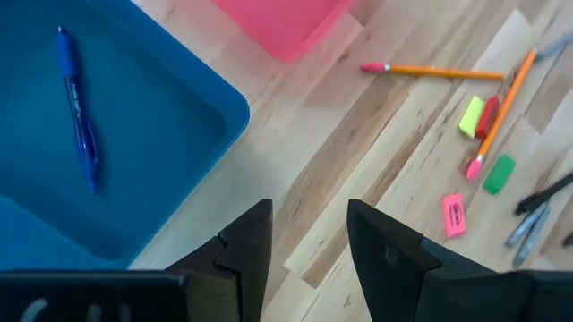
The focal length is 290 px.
The z-distance from the camera to the blue pen at (79, 107) is 241 mm.
The left-right offset of the blue pen at (79, 107) with respect to the end effector is 187 mm left.
From the hand camera's perspective, the blue pen at (79, 107) is offset from the gripper centerline by 17 mm up.
